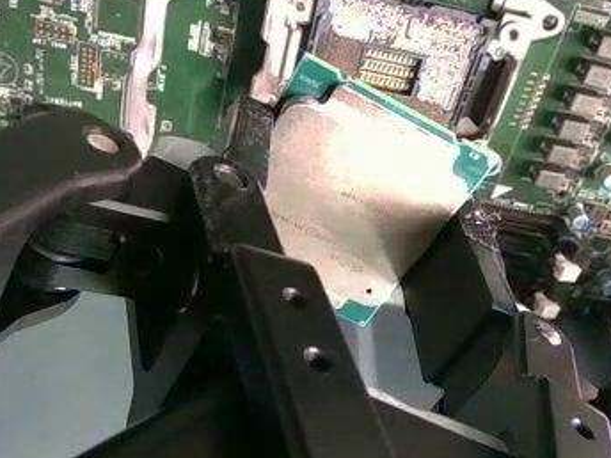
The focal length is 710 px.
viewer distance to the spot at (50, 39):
23.8 centimeters.
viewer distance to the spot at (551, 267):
27.4 centimeters.
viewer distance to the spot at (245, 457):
7.4 centimeters.
